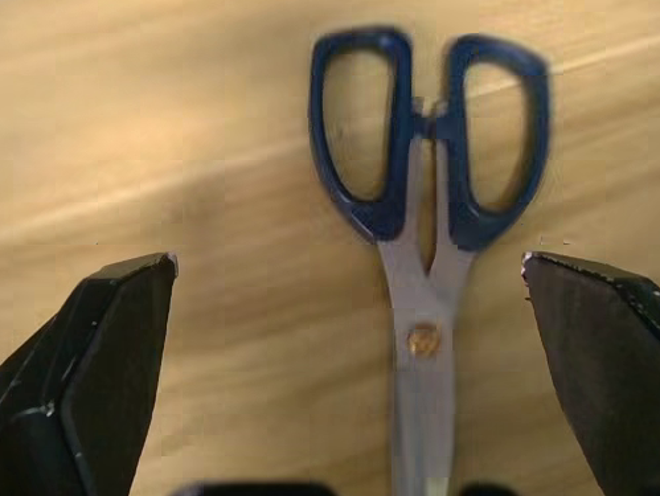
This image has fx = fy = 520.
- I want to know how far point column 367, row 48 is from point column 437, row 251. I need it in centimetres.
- approx. 7.6 cm
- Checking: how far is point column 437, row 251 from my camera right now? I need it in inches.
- approx. 6.3 in
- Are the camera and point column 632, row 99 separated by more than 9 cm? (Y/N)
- Y
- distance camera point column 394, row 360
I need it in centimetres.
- approx. 15.3 cm
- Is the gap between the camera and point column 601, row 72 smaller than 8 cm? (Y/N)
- N
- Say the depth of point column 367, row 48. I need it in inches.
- approx. 7.1 in
